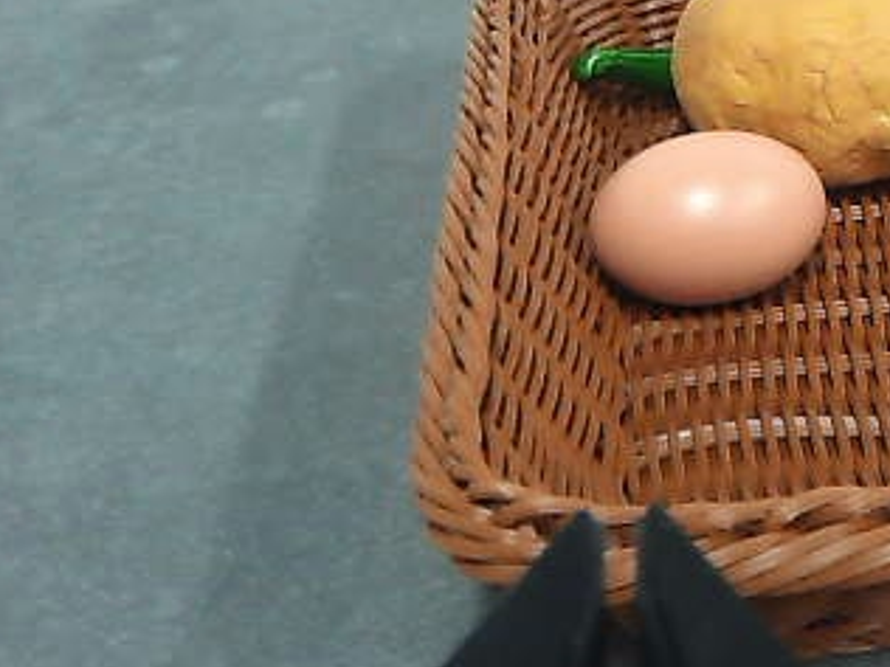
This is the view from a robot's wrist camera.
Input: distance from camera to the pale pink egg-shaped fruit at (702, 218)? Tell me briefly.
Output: The camera is 12.1 inches from the pale pink egg-shaped fruit at (702, 218).
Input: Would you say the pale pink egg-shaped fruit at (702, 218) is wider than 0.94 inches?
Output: yes
